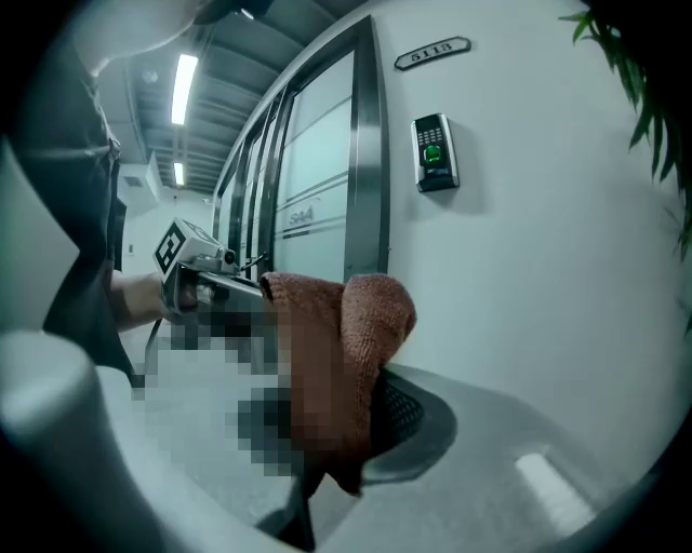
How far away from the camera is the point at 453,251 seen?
0.286 m

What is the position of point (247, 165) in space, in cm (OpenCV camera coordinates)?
(-117.5, -128.9, 153.6)

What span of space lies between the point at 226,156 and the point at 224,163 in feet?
1.094

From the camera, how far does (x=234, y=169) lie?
2.283m

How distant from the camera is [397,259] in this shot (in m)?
0.368

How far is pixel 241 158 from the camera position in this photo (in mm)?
1510

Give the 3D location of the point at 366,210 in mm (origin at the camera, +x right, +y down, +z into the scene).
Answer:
(48, -162, 389)

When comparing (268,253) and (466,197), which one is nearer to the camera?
(466,197)

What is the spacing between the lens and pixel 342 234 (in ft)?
1.854

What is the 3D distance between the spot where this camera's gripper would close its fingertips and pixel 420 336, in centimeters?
29.2

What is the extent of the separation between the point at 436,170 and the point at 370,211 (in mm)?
173

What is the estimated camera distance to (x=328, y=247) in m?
0.620

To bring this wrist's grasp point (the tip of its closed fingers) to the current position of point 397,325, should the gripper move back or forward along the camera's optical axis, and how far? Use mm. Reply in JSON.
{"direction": "back", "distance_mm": 37}

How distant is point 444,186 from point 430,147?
0.092 m

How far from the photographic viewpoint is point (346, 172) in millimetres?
548

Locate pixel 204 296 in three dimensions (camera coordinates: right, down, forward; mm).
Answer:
(-155, 24, 145)

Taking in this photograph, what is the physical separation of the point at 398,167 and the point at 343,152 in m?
0.330

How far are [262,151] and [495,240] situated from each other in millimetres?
1595

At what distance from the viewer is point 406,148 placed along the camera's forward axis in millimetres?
336

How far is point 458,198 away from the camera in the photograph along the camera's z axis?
0.271 metres

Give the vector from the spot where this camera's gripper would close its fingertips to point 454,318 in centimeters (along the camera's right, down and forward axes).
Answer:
(22.0, 3.2, 17.7)

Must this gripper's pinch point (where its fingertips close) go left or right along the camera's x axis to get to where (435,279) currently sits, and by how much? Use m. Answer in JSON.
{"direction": "right", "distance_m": 0.188}

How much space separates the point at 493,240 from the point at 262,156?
158.4 cm

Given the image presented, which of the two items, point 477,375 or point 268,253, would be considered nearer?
point 477,375

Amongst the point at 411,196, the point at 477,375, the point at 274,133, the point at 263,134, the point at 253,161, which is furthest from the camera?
the point at 253,161

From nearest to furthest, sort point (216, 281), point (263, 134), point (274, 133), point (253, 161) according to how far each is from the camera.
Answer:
1. point (216, 281)
2. point (274, 133)
3. point (263, 134)
4. point (253, 161)

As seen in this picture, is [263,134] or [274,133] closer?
[274,133]
